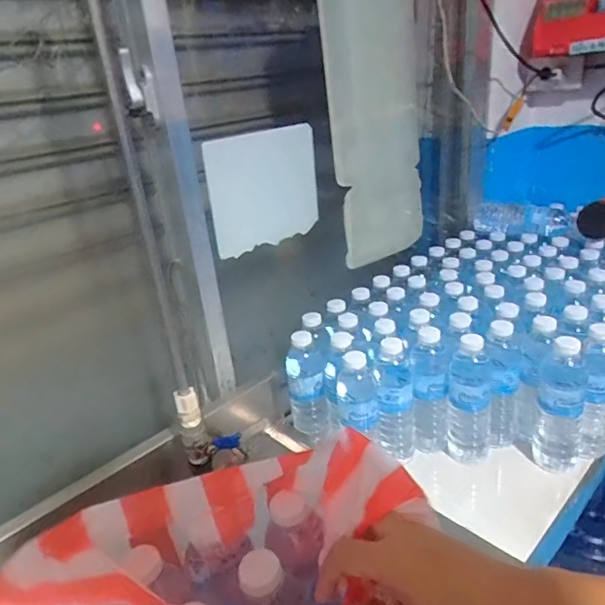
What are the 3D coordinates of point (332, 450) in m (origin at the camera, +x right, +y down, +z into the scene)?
(0.024, 0.120, 0.404)

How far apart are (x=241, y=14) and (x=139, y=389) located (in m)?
0.77

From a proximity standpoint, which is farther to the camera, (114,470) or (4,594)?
(114,470)

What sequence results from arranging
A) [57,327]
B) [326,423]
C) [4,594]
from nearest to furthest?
[4,594], [57,327], [326,423]

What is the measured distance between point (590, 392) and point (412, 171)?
51.8cm

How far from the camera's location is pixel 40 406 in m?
0.66

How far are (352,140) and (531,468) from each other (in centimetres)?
61.5

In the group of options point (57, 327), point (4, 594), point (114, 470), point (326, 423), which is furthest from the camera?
point (326, 423)

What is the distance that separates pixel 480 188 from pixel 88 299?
0.90 meters

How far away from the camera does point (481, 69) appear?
1.06 metres

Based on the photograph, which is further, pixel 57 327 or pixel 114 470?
pixel 57 327

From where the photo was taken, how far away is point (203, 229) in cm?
67.8

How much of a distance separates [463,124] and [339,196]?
396 mm

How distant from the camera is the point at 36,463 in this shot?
0.64 meters

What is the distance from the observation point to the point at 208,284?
0.71 metres

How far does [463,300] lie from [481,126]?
0.42 meters

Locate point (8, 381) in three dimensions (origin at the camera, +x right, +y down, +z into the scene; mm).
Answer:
(-386, 104, 655)

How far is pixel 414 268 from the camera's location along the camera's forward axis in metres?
0.97

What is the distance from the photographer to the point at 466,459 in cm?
75.8

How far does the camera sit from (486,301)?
0.85 meters

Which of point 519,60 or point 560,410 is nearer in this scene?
point 560,410

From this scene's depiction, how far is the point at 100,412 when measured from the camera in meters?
0.69

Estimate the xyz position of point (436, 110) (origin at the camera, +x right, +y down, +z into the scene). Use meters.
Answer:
(0.303, -0.434, 1.127)
